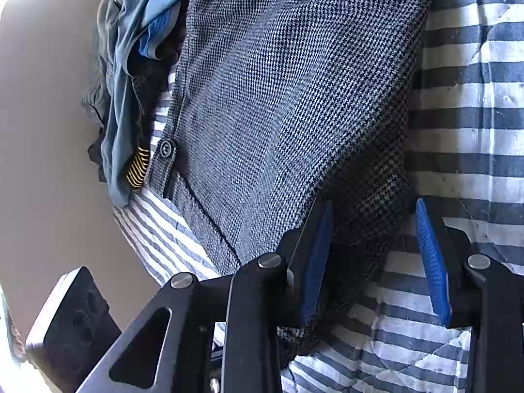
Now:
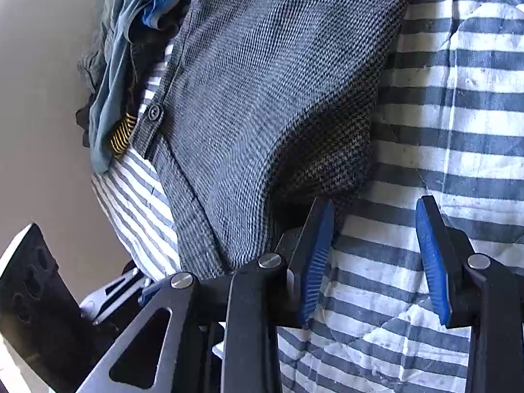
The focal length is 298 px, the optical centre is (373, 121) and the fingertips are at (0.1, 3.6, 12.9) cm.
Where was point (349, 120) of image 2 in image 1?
[381, 156]
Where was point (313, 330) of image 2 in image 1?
[363, 360]
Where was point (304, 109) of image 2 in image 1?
[328, 149]
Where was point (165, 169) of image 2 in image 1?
[187, 209]
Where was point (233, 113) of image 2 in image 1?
[249, 147]
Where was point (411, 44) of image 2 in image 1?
[438, 59]
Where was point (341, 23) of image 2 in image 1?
[355, 43]
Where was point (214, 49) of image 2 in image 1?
[219, 77]
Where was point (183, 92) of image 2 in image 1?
[193, 125]
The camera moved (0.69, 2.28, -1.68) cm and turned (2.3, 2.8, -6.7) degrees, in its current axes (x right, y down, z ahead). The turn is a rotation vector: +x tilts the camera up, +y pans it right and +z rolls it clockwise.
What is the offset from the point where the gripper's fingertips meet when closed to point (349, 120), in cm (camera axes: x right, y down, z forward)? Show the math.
Same point in image 1: (381, 156)
Lens distortion: small
Without the rotation = (381, 156) rotated by (-2.3, -2.8, 6.7) degrees = (362, 168)
Shift in y = 168 - 120 = 48 px
Pixels from centre = 168 - 121 = 47 px
Depth = (focal length * move down - pixels from centre * move ahead) / shift = (298 * 2.28 - 47 * (-1.68)) / 48 = (679.44 - (-78.96)) / 48 = 758.4 / 48 = 15.8 cm
Right of the camera = (x - centre x) * depth / focal length = (349 - 373) * 15.8 / 298 = -1.3 cm
Down from the camera = (y - centre y) * depth / focal length = (120 - 121) * 15.8 / 298 = -0.1 cm
From the fingertips = (right, down, depth) - fingertips = (-1.3, -0.1, 15.8) - (0.1, 3.6, 12.9) = (-1.4, -3.7, 2.9) cm
Is that point where the fingertips would close? no
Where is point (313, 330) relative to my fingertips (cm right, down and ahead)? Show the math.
Same point in image 1: (363, 360)
Lens distortion: too large to triangulate
Depth by eye ≈ 16.2 cm
Right of the camera ≈ -4.0 cm
Down from the camera ≈ 14.1 cm
From the fingertips = (right, down, depth) - fingertips = (-4.0, 14.1, 16.2) - (0.1, 3.6, 12.9) = (-4.1, 10.5, 3.3) cm
Is that point where the fingertips would close? no
